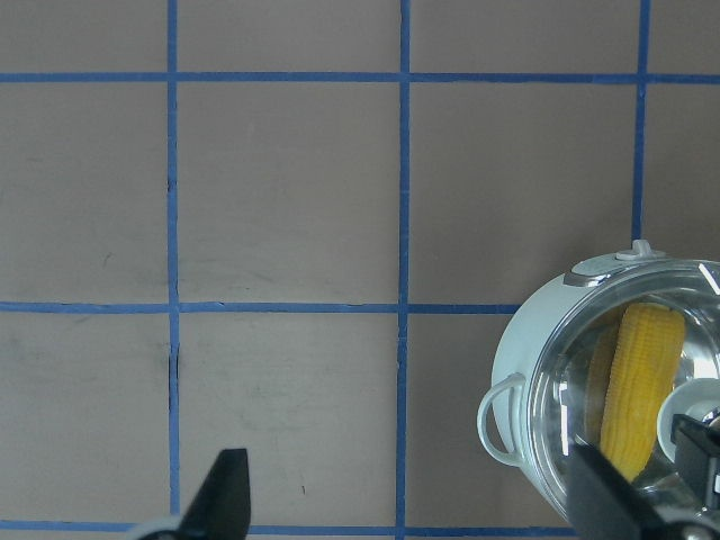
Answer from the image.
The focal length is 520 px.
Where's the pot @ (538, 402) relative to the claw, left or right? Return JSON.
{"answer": "right"}

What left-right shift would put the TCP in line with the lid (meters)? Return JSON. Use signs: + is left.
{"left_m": -0.221}

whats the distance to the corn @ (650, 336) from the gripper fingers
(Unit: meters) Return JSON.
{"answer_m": 0.373}

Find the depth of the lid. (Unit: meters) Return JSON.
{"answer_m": 0.461}

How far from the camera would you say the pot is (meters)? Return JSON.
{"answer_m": 0.413}

